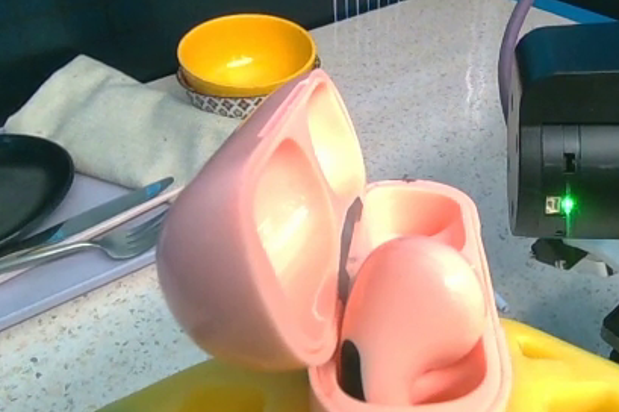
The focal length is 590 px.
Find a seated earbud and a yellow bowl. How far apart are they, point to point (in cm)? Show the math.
Seated earbud: at (415, 317), depth ≈ 5.7 cm
Yellow bowl: at (242, 55), depth ≈ 52.9 cm
Gap in the image plane ≈ 16.9 cm
Depth gap = 52.9 − 5.7 = 47.2 cm
Straight-line distance = √(gap in the image plane² + depth gap²) = √(16.9² + 47.2²) = 50.1 cm
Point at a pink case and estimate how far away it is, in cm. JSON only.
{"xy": [250, 244], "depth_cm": 4.8}
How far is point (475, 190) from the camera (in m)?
0.465
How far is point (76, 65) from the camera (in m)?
0.514
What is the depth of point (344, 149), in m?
0.096
